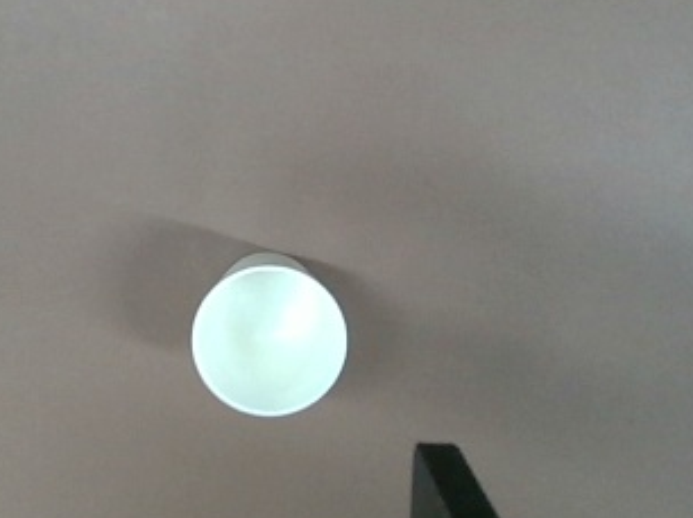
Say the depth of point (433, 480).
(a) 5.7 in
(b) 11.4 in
a
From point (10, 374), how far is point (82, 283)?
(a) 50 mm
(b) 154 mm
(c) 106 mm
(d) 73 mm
d
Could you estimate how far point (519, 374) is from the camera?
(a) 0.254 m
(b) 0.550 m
b
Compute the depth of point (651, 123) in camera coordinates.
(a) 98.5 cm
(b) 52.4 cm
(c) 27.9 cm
b
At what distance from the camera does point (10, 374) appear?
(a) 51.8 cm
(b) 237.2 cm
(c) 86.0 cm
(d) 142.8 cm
a
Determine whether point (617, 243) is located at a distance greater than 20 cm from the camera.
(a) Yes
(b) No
a
